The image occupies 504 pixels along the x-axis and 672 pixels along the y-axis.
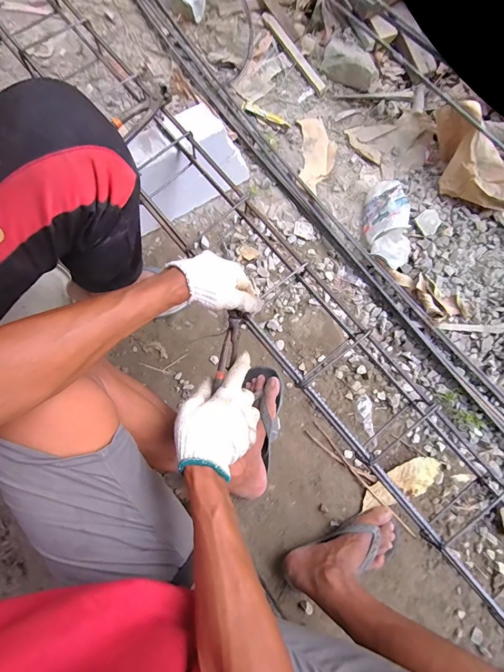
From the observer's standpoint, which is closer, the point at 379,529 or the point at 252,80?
the point at 379,529

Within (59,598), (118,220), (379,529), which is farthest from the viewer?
(379,529)

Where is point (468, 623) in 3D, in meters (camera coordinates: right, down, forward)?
(0.446, 0.590, 0.660)

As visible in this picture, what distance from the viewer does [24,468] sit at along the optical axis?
1.153 ft

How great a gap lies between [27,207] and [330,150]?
77.7 centimetres

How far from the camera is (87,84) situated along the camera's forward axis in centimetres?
86.7

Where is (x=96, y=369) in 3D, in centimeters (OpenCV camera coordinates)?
(-21.1, 4.5, 43.4)

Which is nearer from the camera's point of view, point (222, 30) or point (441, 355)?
point (441, 355)

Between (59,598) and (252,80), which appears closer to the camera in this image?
(59,598)

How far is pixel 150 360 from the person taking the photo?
747mm

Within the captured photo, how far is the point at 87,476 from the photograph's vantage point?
14.90 inches

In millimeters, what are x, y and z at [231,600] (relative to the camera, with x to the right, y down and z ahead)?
(-20, 252, 307)

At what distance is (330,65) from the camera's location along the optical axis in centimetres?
85.8

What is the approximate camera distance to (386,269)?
0.76m

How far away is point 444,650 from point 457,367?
19.83 inches

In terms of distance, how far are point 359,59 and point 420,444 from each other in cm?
97.0

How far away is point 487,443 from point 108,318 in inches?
31.65

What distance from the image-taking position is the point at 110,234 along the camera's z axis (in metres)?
0.38

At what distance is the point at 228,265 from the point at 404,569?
2.381 feet

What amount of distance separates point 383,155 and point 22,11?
1078 mm

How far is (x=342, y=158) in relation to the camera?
84.0 centimetres

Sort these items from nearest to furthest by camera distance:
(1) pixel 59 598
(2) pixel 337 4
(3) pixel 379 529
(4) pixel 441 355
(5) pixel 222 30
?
(1) pixel 59 598, (3) pixel 379 529, (4) pixel 441 355, (2) pixel 337 4, (5) pixel 222 30

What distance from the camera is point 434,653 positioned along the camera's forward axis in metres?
0.41
